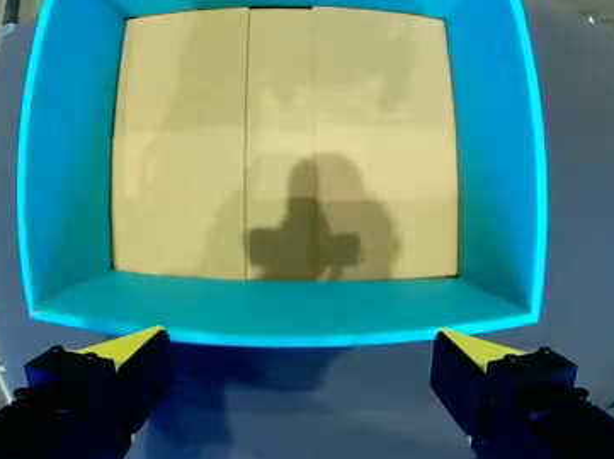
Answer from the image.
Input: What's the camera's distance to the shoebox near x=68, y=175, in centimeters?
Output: 25.7
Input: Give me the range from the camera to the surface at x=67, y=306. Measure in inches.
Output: 8.7
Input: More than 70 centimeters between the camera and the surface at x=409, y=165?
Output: no
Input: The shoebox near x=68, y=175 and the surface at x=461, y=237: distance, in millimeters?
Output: 370
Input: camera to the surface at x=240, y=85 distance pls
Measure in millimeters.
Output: 327
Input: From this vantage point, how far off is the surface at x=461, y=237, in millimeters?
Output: 336
